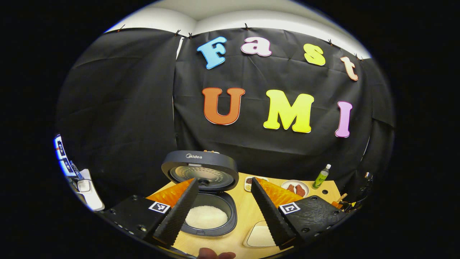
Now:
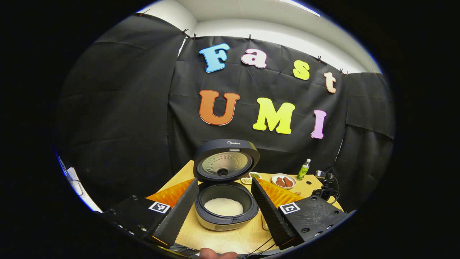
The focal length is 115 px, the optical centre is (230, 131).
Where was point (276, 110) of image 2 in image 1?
[290, 103]
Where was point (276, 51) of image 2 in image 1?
[279, 37]
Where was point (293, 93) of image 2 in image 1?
[310, 82]
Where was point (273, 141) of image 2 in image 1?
[289, 142]
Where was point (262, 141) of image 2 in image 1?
[275, 142]
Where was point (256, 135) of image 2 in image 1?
[268, 134]
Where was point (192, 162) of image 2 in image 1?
hidden
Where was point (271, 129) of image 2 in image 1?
[285, 127]
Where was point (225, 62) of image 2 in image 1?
[225, 56]
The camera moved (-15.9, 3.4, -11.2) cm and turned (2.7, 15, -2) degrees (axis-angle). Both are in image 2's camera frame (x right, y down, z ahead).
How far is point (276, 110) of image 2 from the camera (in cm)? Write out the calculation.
Same point in image 1: (290, 103)
Lens distortion: too large to triangulate
Depth ≈ 87.5 cm
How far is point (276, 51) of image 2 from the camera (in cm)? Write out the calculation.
Same point in image 1: (279, 37)
Lens distortion: too large to triangulate
Depth ≈ 75.8 cm
